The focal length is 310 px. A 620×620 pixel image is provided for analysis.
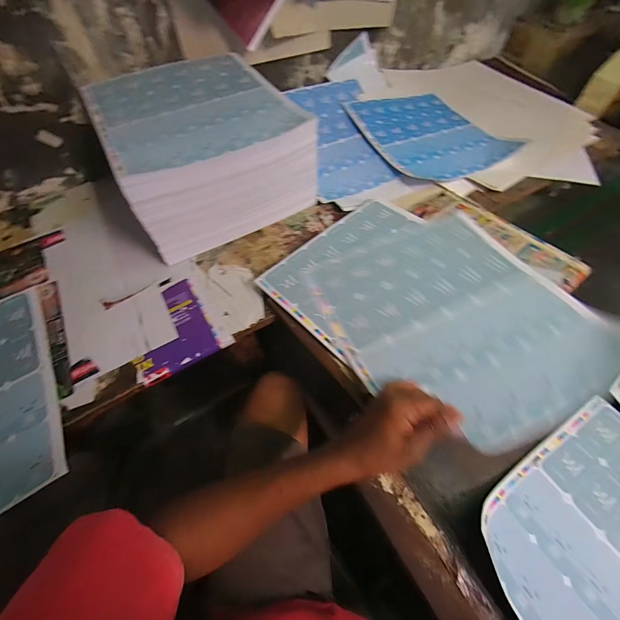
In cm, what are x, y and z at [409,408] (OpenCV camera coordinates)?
(10.6, 10.5, 32.9)

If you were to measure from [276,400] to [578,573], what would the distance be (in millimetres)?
494

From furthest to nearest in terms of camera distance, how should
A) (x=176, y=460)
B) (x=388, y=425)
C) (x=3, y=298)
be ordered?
1. (x=176, y=460)
2. (x=3, y=298)
3. (x=388, y=425)

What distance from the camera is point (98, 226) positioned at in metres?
0.701

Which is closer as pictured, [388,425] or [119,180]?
[388,425]

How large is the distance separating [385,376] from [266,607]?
0.353m

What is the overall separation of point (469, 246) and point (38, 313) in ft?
2.699

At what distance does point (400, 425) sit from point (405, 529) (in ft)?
0.833

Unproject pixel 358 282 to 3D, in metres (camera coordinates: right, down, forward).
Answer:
(0.090, -0.051, 0.565)

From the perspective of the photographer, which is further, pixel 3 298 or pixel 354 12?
pixel 354 12

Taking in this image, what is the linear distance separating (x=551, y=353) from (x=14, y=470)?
78.3cm

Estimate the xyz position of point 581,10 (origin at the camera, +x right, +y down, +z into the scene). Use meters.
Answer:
(0.970, -1.070, 1.099)

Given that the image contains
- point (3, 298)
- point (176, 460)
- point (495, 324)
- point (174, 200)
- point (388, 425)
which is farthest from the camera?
point (176, 460)

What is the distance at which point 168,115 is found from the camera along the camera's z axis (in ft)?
1.971

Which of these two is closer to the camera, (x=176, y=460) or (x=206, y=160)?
(x=206, y=160)

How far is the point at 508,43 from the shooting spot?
3.800 ft

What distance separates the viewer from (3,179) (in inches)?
27.89

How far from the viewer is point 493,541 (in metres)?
0.433

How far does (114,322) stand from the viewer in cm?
57.1

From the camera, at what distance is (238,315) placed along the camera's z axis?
1.858 ft

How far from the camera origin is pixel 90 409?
49.7 centimetres

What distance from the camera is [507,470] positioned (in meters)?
0.504

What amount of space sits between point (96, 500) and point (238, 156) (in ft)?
3.670
